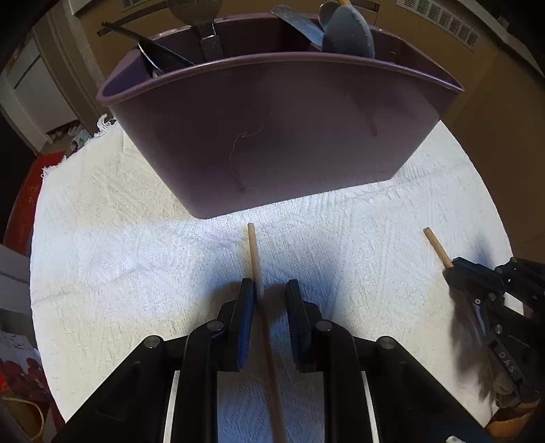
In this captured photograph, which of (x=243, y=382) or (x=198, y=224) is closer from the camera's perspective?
(x=243, y=382)

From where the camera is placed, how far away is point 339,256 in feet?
0.440

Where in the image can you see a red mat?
(20, 204)

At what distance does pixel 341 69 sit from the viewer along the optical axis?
54mm

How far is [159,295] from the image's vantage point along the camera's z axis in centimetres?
12.1

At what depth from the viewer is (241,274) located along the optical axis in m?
0.128

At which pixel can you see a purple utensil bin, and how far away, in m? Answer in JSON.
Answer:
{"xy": [272, 136], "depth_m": 0.083}

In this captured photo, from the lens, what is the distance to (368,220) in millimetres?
144

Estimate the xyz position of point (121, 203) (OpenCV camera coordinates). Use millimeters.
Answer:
(-127, -24, 143)

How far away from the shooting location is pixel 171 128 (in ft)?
0.209

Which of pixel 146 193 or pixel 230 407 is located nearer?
pixel 230 407

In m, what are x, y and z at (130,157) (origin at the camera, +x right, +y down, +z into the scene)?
(-0.135, -0.071, 0.160)

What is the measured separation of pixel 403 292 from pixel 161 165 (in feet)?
0.552

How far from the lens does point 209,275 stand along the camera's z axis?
128 millimetres

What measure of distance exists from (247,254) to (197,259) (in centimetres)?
3.3

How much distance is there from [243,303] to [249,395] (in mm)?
68

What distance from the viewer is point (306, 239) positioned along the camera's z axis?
0.138m

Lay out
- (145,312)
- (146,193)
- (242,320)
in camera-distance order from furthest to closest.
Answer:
(146,193) > (145,312) > (242,320)

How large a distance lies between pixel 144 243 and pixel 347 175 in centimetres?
15.2
